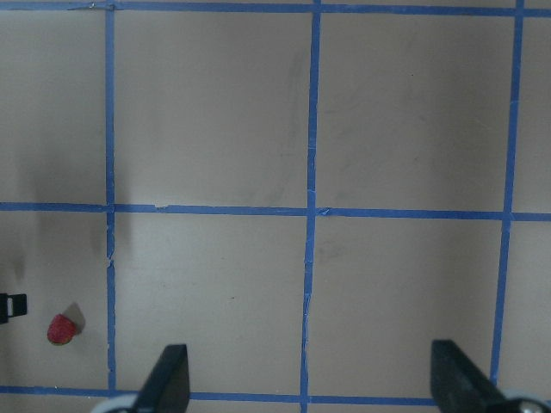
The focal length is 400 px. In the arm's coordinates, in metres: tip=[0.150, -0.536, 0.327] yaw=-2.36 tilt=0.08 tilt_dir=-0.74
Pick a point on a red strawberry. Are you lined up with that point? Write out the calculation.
Red strawberry: pixel (62, 330)
Spot straight below the gripper: (291, 249)
Offset right in the image ≈ -0.272 m
Offset up in the image ≈ -0.088 m
Image right, in the arm's axes = (cos(yaw), sin(yaw)) = (cos(-2.36), sin(-2.36)) = (-0.710, -0.704)
Image up, in the arm's axes = (-sin(yaw), cos(yaw)) = (0.704, -0.710)
Move = offset right × image right + offset up × image up = -0.272 × (-0.710, -0.704) + (-0.088) × (0.704, -0.710) = (0.131, 0.254) m
Target = tip + move = (0.150, -0.536) + (0.131, 0.254) = (0.281, -0.282) m
Length of the move = √(0.131² + 0.254²) = 0.286 m
Lined up (within 0.02 m)? 0.286 ≥ 0.02, so no
